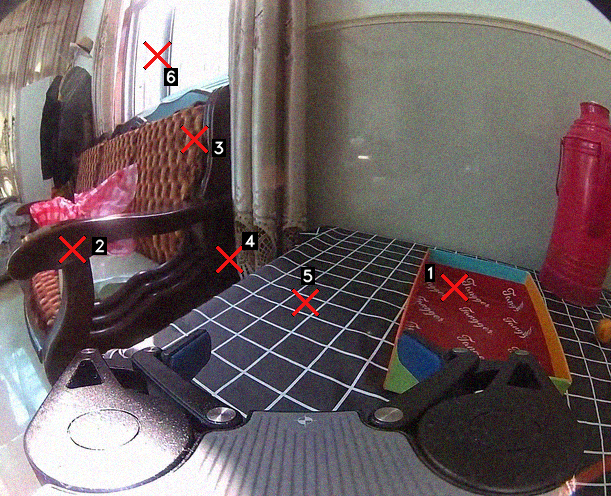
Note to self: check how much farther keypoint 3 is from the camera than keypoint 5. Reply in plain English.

Relative to the camera, keypoint 3 is deeper than keypoint 5 by 32.6 centimeters.

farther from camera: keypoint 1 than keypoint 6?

No

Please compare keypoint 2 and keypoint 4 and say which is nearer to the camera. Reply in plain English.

Between keypoint 2 and keypoint 4, the one more in the foreground is keypoint 2.

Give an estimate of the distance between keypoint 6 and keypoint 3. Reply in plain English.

Keypoint 3 lies at a distance from keypoint 6 of about 91.0 centimeters.

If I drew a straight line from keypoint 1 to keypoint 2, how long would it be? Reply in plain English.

The vector from keypoint 1 to keypoint 2 has a length of 65.0 centimeters.

